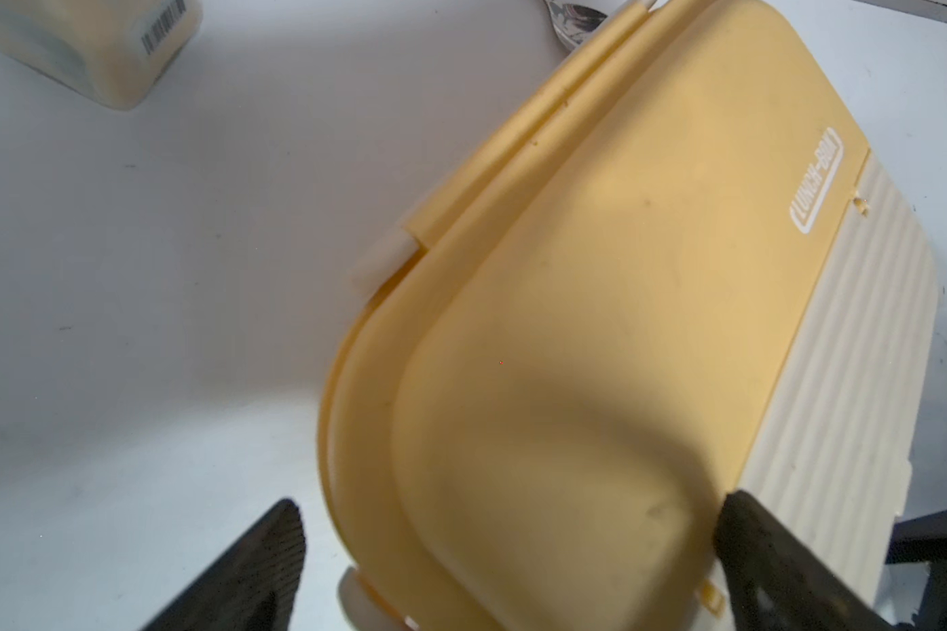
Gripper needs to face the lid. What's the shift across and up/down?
9 millimeters right; 32 millimeters up
